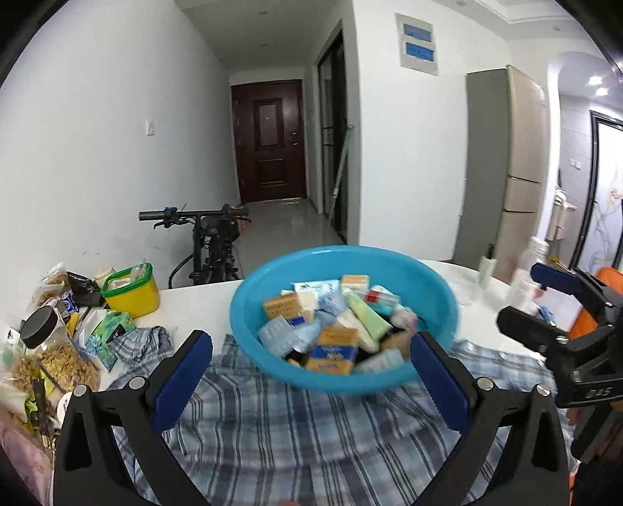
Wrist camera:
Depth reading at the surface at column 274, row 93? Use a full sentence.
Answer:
From the viewpoint of this photo, the surface at column 274, row 93 is 3.209 meters away.
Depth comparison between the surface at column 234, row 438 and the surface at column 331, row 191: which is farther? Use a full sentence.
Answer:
Of the surface at column 234, row 438 and the surface at column 331, row 191, the one with the larger depth is the surface at column 331, row 191.
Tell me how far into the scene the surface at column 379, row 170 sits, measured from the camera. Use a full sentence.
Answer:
Seen from the camera, the surface at column 379, row 170 lies at a depth of 1.494 meters.
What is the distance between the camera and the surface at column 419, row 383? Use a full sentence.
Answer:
The camera is separated from the surface at column 419, row 383 by 0.298 meters.
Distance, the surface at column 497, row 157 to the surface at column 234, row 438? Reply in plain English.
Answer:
Straight-line distance, the surface at column 497, row 157 to the surface at column 234, row 438: 1.928 meters.
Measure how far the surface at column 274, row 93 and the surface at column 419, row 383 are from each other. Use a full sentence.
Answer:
The real-world distance between the surface at column 274, row 93 and the surface at column 419, row 383 is approximately 4.248 meters.
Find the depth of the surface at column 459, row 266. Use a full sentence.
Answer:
In camera coordinates, the surface at column 459, row 266 has a depth of 0.594 meters.
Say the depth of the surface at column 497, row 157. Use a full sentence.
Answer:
From the lens, the surface at column 497, row 157 is about 1.163 meters away.
